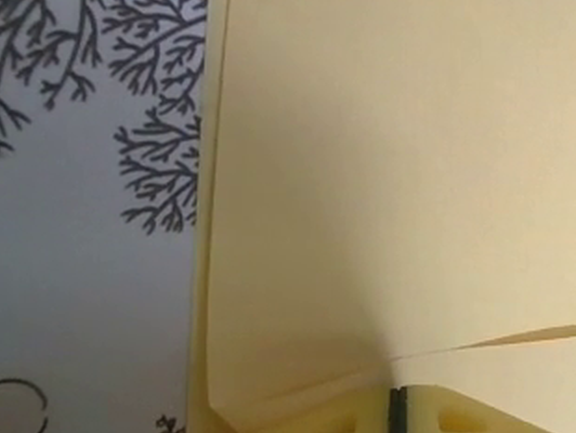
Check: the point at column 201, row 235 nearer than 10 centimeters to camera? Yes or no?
yes
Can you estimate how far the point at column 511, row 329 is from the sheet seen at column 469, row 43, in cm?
4.3 centimeters
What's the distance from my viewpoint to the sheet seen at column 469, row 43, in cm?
9.2 centimeters
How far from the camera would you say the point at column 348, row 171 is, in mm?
86 millimeters
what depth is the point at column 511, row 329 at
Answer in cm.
10.6 centimeters
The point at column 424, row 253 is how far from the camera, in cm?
9.4 centimeters
